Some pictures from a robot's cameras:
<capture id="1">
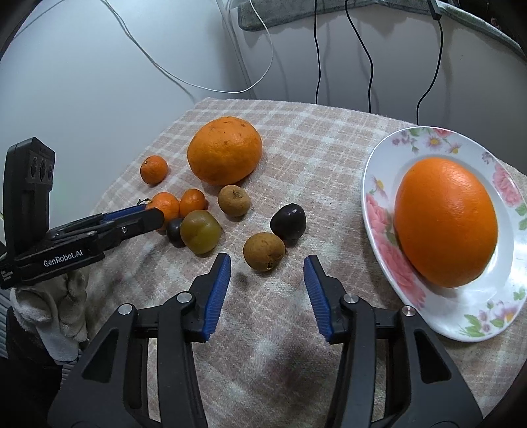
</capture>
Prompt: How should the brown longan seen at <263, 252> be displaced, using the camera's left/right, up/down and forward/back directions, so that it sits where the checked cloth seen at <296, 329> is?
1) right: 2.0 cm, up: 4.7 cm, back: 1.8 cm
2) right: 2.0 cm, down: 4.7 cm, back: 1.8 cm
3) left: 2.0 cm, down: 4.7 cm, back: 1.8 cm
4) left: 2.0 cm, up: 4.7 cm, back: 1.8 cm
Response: 2

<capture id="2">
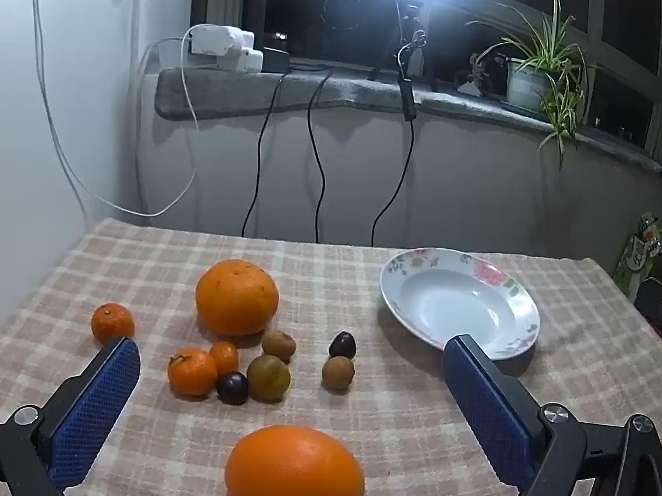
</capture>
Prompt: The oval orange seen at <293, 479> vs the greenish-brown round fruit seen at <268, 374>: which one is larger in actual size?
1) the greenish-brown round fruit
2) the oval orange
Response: 2

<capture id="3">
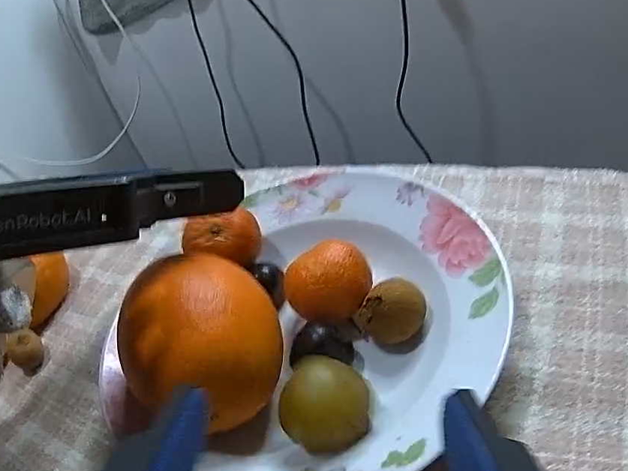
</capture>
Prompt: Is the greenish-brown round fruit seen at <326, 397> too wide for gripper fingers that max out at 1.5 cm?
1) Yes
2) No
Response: 1

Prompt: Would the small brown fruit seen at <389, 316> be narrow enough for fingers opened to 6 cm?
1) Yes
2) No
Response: 1

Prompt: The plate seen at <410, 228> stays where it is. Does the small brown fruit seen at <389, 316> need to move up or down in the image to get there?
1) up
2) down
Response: 1

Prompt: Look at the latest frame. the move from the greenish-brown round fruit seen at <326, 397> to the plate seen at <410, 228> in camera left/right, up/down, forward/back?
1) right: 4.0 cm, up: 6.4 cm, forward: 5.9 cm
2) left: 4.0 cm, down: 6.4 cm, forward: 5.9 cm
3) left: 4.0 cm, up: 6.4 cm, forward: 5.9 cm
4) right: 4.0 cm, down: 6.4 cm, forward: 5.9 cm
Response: 1

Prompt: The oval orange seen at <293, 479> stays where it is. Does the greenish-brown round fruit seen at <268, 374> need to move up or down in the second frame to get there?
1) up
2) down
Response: 2

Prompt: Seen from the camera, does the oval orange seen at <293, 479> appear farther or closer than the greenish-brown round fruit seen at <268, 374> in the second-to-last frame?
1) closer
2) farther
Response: 1

